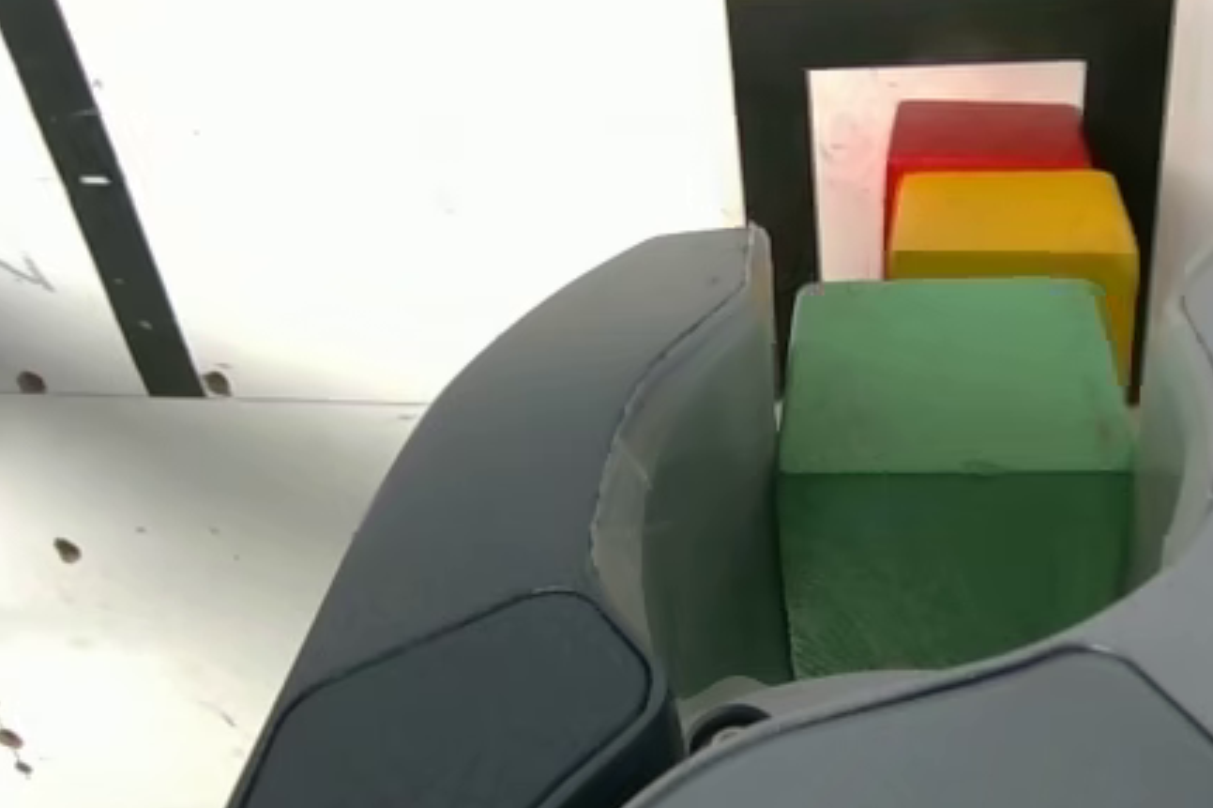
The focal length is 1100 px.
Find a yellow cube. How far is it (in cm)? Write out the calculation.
Position in the image: (963, 226)
Edge pixels: (887, 255), (1137, 278)
Size in pixels = √((1137 − 887)² + (278 − 255)²) = 251 px
Real size ≈ 4.1 cm
Distance = focal length × real size ÷ size in pixels = 1100 × 4.1 ÷ 251 = 18.0 cm
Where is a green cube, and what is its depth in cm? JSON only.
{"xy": [958, 423], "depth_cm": 12.5}
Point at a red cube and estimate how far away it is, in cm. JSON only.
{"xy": [938, 136], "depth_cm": 22.8}
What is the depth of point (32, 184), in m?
0.301
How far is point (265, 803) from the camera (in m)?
0.064
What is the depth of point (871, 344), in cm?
13.8
